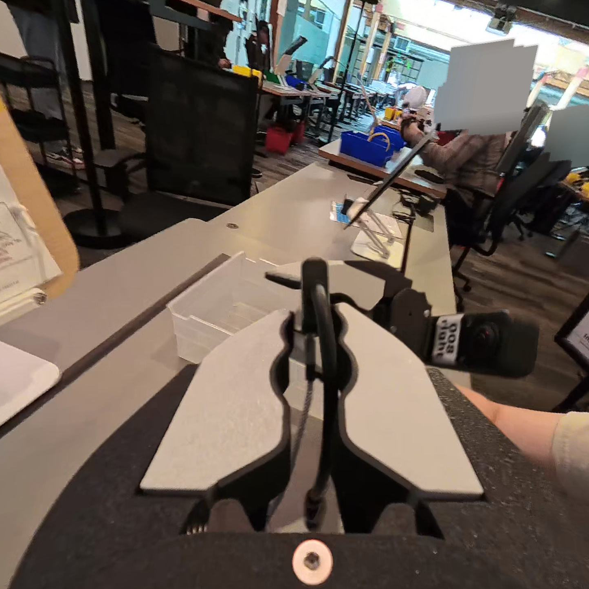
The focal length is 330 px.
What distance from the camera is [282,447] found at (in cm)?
6.8

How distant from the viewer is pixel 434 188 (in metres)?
1.840

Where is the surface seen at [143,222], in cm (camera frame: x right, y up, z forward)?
(-58.3, 27.0, 138.2)

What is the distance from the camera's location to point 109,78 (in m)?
2.556

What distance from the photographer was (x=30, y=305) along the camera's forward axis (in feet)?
1.152

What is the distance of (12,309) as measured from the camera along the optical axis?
0.337m

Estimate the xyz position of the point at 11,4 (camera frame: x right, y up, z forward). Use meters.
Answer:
(-1.631, 1.659, 2.260)

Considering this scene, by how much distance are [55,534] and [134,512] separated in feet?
0.040

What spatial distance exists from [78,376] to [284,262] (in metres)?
0.513

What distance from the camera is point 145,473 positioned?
64mm

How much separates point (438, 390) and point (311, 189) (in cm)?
149.7

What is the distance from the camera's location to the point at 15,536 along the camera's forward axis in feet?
0.968

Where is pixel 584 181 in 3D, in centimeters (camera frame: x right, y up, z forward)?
(359.9, 137.2, 398.4)

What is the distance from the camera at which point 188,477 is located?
2.46 inches

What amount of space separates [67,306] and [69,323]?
4.6 centimetres

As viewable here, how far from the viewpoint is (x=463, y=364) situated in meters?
0.223

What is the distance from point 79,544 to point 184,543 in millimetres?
19
